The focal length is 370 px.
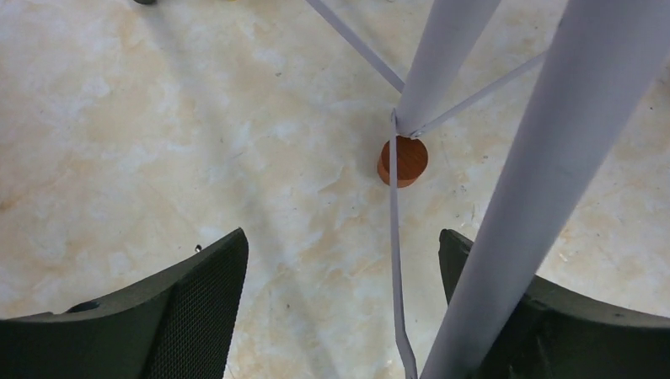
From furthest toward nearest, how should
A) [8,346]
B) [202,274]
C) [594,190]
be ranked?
[594,190] > [202,274] > [8,346]

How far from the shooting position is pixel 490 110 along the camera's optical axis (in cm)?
25.8

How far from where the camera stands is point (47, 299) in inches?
9.64

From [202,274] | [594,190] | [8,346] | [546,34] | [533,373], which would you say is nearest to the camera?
[8,346]

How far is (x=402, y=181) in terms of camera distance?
22.6cm

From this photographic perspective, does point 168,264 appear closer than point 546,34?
Yes

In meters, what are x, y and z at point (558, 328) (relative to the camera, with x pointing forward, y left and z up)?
(0.065, -0.041, -0.026)

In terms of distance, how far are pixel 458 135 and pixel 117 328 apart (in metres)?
0.238

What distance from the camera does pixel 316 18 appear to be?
0.904 feet

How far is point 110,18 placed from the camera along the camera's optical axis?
0.281 m

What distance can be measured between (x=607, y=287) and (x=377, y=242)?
15.5cm

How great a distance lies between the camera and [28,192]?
258mm

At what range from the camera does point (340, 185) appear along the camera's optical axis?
252mm

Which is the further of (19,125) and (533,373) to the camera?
(19,125)

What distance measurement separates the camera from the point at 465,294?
0.081 meters

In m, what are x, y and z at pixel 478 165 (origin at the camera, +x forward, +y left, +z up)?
(0.252, -0.100, 0.017)

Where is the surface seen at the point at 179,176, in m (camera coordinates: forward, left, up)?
(0.257, 0.109, 0.009)

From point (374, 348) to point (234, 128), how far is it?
0.178m

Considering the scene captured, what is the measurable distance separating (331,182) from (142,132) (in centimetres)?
14.1

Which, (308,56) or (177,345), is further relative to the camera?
(308,56)

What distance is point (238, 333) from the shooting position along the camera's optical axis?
0.778 feet

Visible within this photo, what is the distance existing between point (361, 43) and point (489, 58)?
9.5 centimetres

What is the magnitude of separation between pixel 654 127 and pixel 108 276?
394mm
